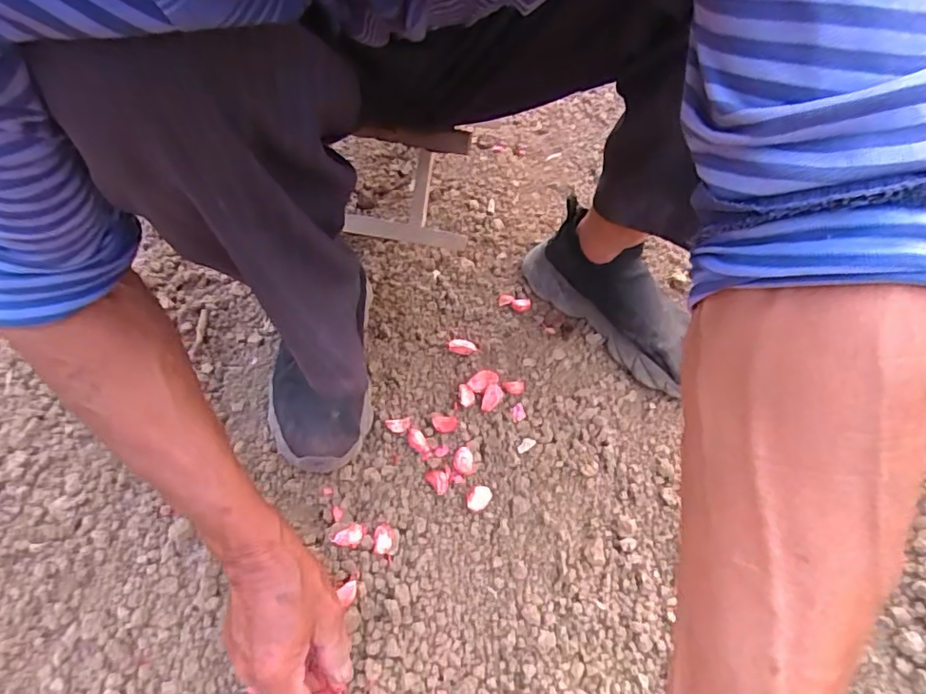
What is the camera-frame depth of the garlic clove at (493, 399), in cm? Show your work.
Edge pixels: (499, 385), (482, 411)
Actual size across the view ≈ 3.5 cm
Size in the image = √((499 − 482)² + (411 − 385)²) = 31 px
Focal length ≈ 550 px
Distance = focal length × actual size ÷ size in the image = 550 × 3.5 ÷ 31 = 62.1 cm
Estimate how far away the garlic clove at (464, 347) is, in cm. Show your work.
Edge pixels: (446, 344), (479, 350)
Actual size across the view ≈ 4.0 cm
Size in the image = √((479 − 446)² + (350 − 344)²) = 34 px
Distance = focal length × actual size ÷ size in the image = 550 × 4.0 ÷ 34 = 64.7 cm
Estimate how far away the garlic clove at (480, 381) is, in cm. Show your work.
Edge pixels: (470, 389), (495, 372)
Actual size across the view ≈ 3.5 cm
Size in the image = √((495 − 470)² + (389 − 372)²) = 30 px
Distance = focal length × actual size ÷ size in the image = 550 × 3.5 ÷ 30 = 64.2 cm
